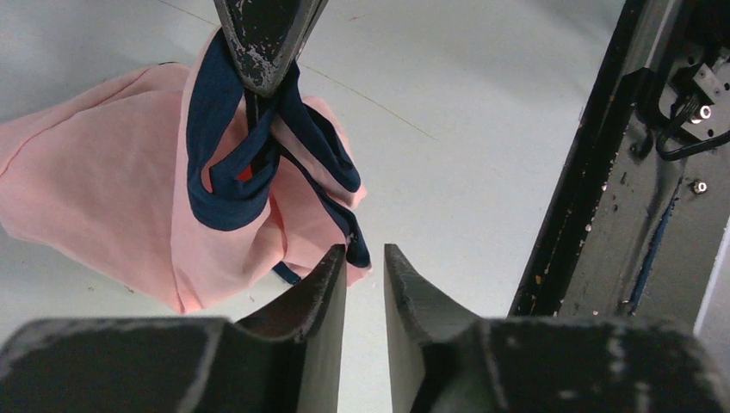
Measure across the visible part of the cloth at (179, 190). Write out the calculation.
Real span ≈ 12.9 cm
Edges: (158, 65), (200, 308)
Span in pixels = √((200 - 158)² + (308 - 65)²) = 247 px
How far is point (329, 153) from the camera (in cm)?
13.7
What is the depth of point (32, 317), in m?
0.18
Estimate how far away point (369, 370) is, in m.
0.23
